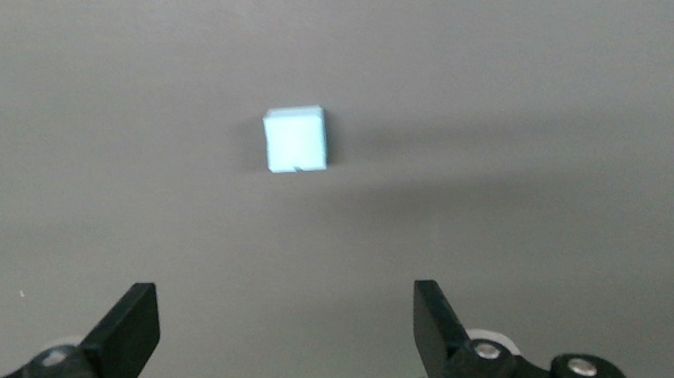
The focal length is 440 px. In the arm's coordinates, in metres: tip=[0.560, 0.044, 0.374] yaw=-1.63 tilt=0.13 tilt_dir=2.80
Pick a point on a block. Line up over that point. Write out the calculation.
Block: pixel (295, 128)
Spot straight below the gripper: (316, 138)
Gap right in the image ≈ -0.023 m
Gap up in the image ≈ 0.012 m
Image right, in the arm's axes = (cos(yaw), sin(yaw)) = (cos(-1.63), sin(-1.63)) = (-0.059, -0.998)
Image up, in the arm's axes = (-sin(yaw), cos(yaw)) = (0.998, -0.059)
Move = gap right × image right + gap up × image up = -0.023 × (-0.059, -0.998) + 0.012 × (0.998, -0.059) = (0.013, 0.022) m
New position = tip + move = (0.560, 0.044) + (0.013, 0.022) = (0.573, 0.066) m
Distance to move = √(0.013² + 0.022²) = 0.026 m
Already lined up (within 0.02 m)? 0.026 ≥ 0.02, so no
